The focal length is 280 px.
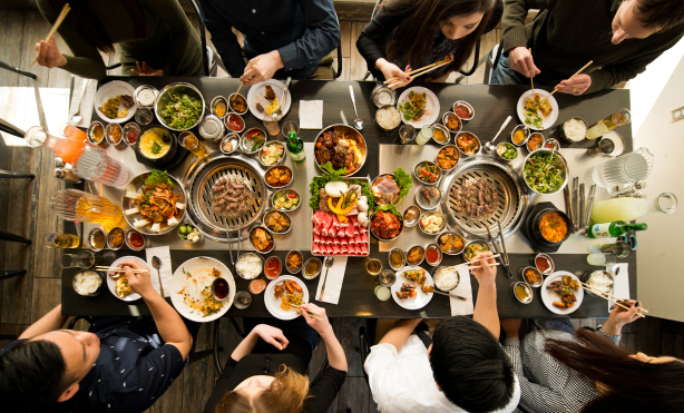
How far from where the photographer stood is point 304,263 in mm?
2361

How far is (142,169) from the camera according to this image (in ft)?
7.94

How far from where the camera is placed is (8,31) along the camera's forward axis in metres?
3.90

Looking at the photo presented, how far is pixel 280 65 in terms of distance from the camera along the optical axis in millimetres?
2449

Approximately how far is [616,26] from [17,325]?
22.8ft

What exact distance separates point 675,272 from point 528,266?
2.02 meters

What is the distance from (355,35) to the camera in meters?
4.32

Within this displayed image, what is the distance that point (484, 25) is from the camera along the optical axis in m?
2.35

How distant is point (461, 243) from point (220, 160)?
226 centimetres

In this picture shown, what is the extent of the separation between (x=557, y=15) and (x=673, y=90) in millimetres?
1948

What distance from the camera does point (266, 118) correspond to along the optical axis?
2.43m

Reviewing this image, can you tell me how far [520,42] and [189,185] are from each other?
3.28 metres

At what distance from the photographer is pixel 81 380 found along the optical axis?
1.91 meters

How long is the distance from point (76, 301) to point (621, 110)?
5081mm

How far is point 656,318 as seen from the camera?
375 cm

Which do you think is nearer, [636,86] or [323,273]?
[323,273]

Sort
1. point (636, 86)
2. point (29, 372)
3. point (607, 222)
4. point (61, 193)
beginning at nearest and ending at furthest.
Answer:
point (29, 372) → point (61, 193) → point (607, 222) → point (636, 86)

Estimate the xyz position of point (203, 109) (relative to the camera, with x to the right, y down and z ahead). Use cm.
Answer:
(-119, -83, 237)

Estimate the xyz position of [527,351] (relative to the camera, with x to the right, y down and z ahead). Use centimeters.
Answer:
(170, 133, 254)

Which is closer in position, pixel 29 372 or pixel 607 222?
pixel 29 372

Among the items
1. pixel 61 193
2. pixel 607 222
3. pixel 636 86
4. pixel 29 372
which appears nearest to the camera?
pixel 29 372

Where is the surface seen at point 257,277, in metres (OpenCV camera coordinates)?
(-0.72, 0.61, 2.36)
